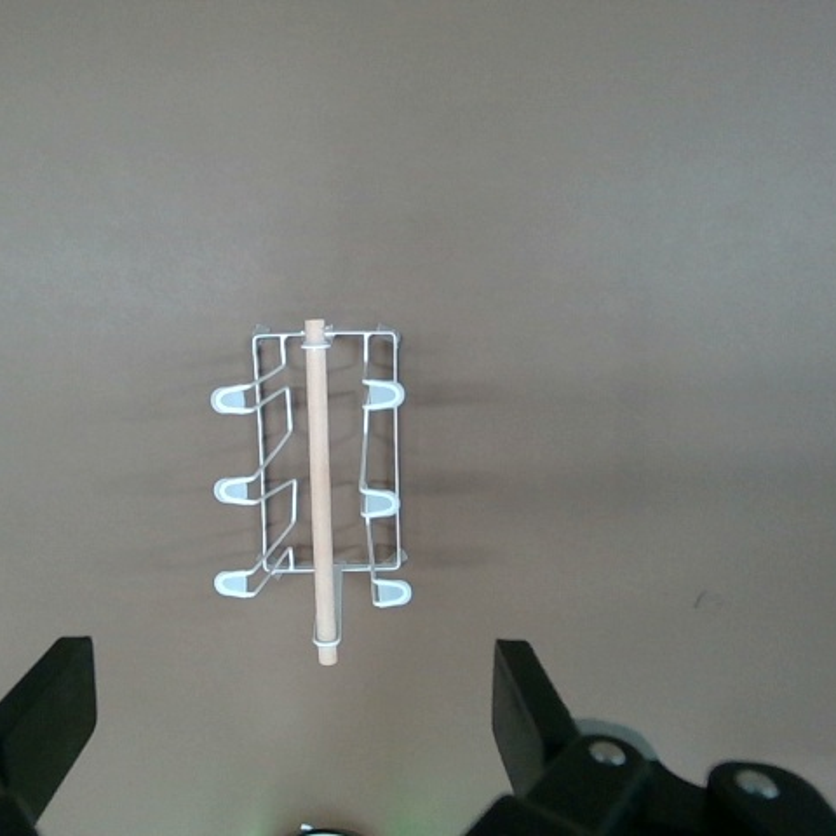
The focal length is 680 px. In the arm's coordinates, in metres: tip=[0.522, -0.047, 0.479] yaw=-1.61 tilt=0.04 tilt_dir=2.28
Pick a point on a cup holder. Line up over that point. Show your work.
Cup holder: pixel (316, 497)
Where the gripper would land: (342, 430)
Offset right in the image ≈ -0.015 m
Offset up in the image ≈ -0.025 m
Image right, in the arm's axes = (cos(yaw), sin(yaw)) = (cos(-1.61), sin(-1.61)) = (-0.039, -0.999)
Image up, in the arm's axes = (-sin(yaw), cos(yaw)) = (0.999, -0.039)
Move = offset right × image right + offset up × image up = -0.015 × (-0.039, -0.999) + (-0.025) × (0.999, -0.039) = (-0.024, 0.016) m
Goal = tip + move = (0.522, -0.047) + (-0.024, 0.016) = (0.498, -0.031) m
Distance to move = √((-0.024)² + 0.016²) = 0.029 m
Lined up before the move (within 0.02 m)? 0.029 ≥ 0.02, so no
